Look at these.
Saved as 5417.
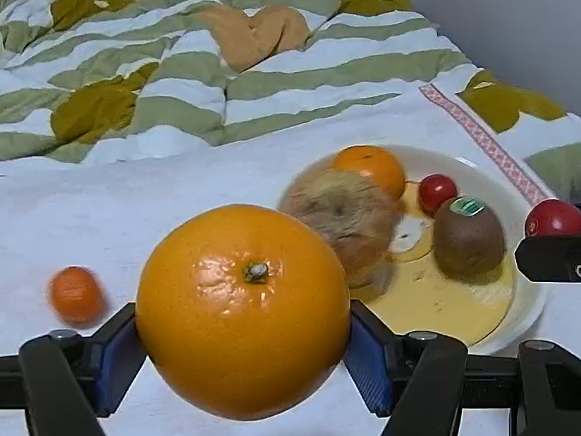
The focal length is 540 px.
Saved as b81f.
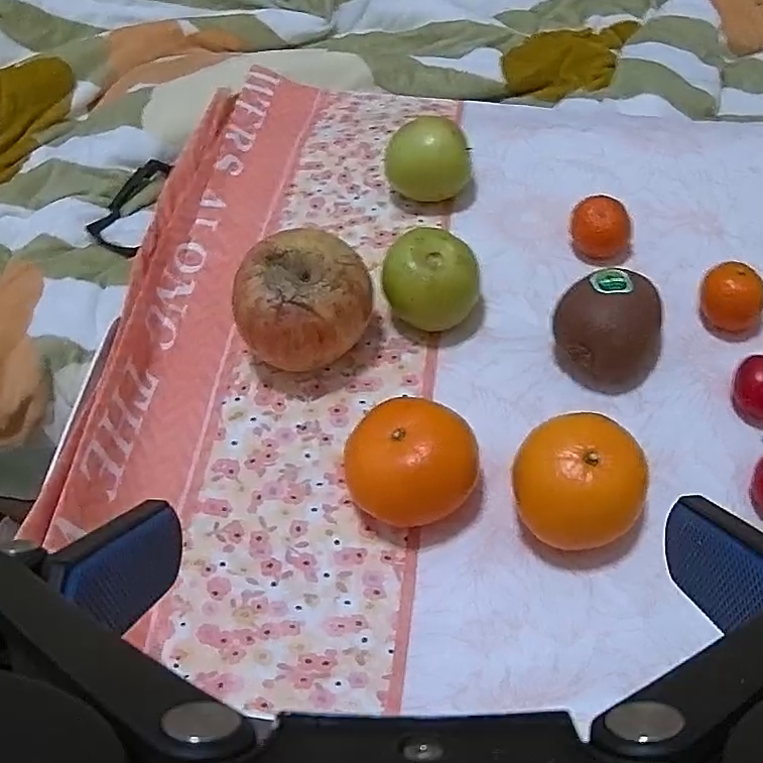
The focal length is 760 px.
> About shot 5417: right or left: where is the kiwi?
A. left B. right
B
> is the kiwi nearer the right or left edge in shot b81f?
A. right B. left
A
